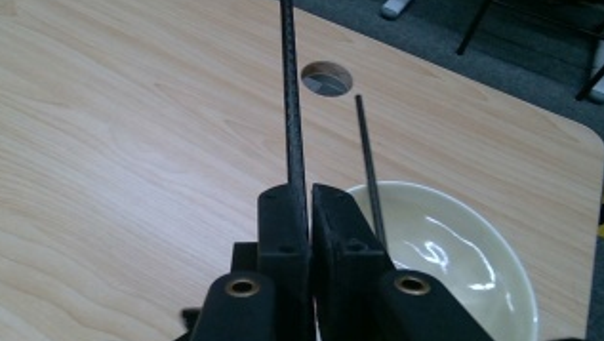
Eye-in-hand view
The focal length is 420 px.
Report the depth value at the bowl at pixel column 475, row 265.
Its depth is about 24.3 cm.
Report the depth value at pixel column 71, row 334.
Its depth is about 22.9 cm.
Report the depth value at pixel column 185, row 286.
Its depth is about 25.8 cm.
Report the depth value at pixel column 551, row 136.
Its depth is about 39.1 cm.
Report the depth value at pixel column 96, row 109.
Its depth is about 33.3 cm.
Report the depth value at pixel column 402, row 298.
Its depth is about 6.6 cm.
